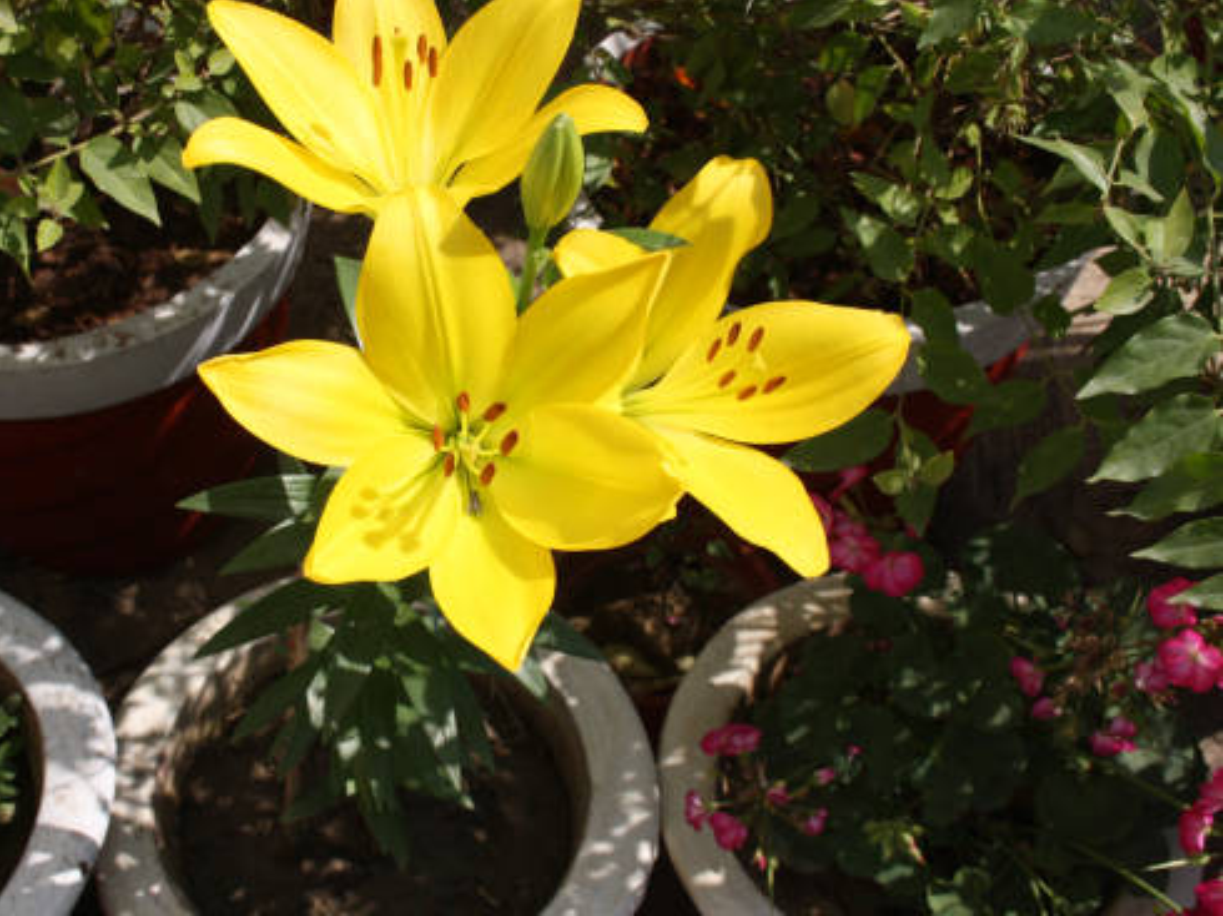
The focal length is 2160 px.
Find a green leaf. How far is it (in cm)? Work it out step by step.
Position in the image: (260, 497)
Endpoints: (178, 505), (325, 492)
Size in the image = sqrt((325 - 178)^2 + (505 - 492)^2) = 148 px
Actual size: about 5.5 cm
Depth = focal length * actual size / size in the image = 2160 * 5.5 / 148 = 80.3 cm
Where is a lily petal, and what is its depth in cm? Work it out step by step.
Position in the image: (777, 373)
Endpoints: (625, 410), (909, 340)
Size in the image = sqrt((909 - 625)^2 + (410 - 340)^2) = 292 px
Actual size: about 9.6 cm
Depth = focal length * actual size / size in the image = 2160 * 9.6 / 292 = 71.0 cm
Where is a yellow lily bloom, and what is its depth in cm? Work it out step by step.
Position in the image: (465, 420)
Endpoints: (360, 280), (585, 545)
Size in the image = sqrt((585 - 360)^2 + (545 - 280)^2) = 348 px
Actual size: about 10.8 cm
Depth = focal length * actual size / size in the image = 2160 * 10.8 / 348 = 67.0 cm
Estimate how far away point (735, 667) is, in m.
1.01
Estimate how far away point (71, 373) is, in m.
0.98
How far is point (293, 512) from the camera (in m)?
0.80
